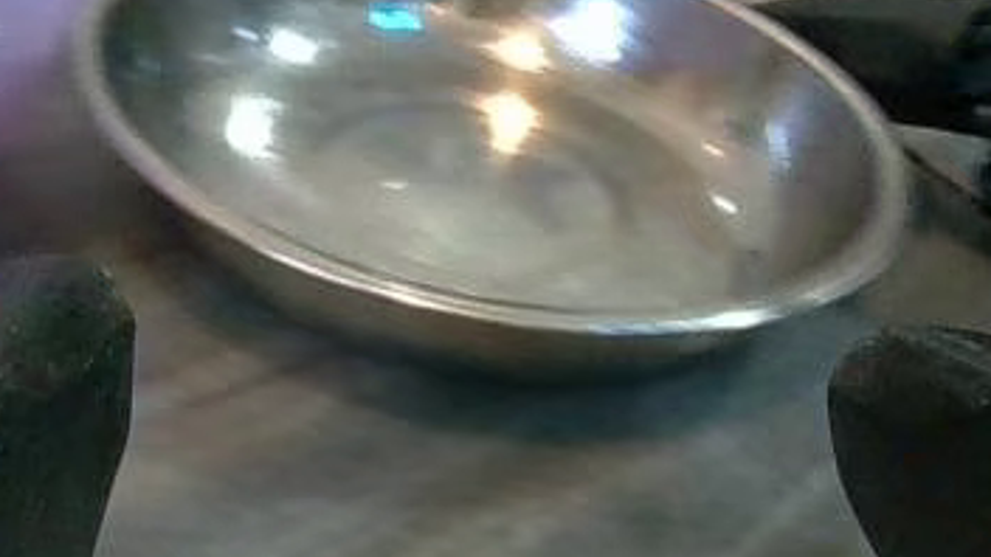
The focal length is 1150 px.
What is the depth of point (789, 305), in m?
0.175
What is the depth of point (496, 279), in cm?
21.2
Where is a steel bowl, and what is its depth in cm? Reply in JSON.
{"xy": [485, 147], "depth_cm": 24.6}
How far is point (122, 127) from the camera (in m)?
0.183
